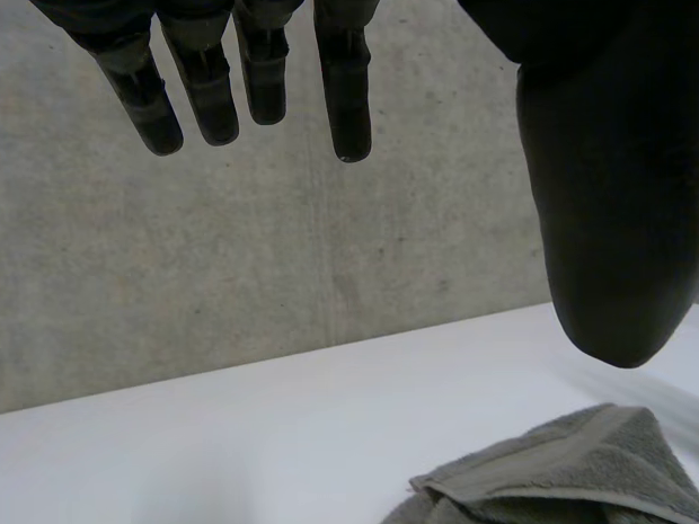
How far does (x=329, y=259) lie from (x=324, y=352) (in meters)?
0.15

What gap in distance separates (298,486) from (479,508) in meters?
0.20

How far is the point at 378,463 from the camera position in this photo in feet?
1.47

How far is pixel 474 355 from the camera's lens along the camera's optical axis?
0.67 metres

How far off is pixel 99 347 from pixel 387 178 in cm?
51.4

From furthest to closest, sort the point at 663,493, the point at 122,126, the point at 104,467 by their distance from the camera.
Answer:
1. the point at 122,126
2. the point at 104,467
3. the point at 663,493

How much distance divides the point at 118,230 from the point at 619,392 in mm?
692

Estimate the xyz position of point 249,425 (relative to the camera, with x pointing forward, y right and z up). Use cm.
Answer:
(54.8, -12.4, -20.4)

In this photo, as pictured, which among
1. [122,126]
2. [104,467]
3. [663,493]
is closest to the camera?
[663,493]

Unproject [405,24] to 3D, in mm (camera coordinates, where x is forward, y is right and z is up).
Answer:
(698, 88, 377)

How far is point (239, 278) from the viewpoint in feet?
2.27

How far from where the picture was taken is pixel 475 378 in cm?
60.1

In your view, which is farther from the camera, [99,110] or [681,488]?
[99,110]

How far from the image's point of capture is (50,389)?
641 mm

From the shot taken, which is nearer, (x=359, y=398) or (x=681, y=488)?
(x=681, y=488)

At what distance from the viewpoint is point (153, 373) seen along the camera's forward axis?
2.233ft

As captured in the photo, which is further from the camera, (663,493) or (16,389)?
(16,389)

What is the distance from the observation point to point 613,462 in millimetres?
288

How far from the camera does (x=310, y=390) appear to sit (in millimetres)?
615

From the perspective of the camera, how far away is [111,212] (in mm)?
624

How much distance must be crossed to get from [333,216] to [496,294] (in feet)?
1.18

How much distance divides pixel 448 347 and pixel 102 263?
1.760ft

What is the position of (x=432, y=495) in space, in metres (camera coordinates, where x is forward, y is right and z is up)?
(0.351, 0.066, -0.187)
